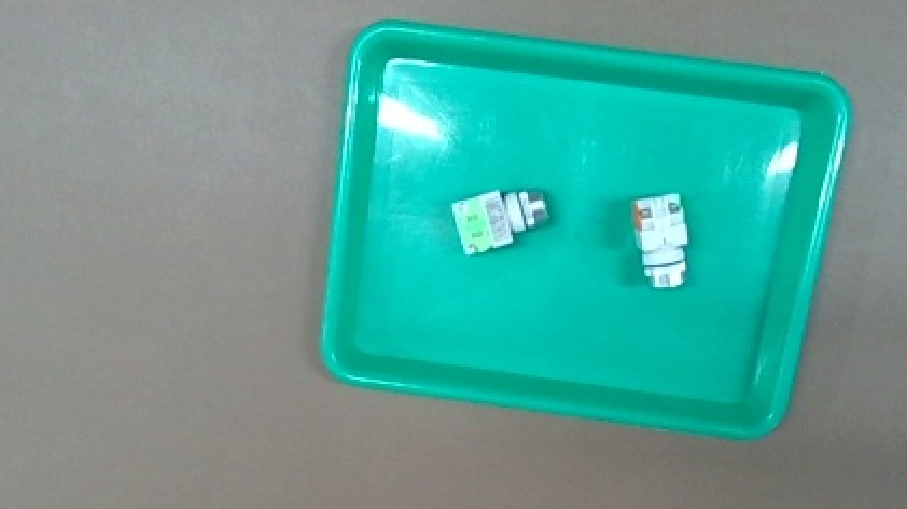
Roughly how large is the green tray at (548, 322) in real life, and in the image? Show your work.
Real size: about 33.7 cm
Edges: (337, 197), (820, 261)
Size in the image = sqrt((820 - 337)^2 + (261 - 197)^2) = 487 px
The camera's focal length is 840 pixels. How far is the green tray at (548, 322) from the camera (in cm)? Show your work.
Depth = focal length * real size / size in the image = 840 * 33.7 / 487 = 58.1 cm
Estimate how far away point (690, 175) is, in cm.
58.6
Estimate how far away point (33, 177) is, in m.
0.613
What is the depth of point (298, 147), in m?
0.598
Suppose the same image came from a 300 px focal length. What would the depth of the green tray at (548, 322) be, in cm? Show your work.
Depth = focal length * real size / size in the image = 300 * 33.7 / 487 = 20.8 cm
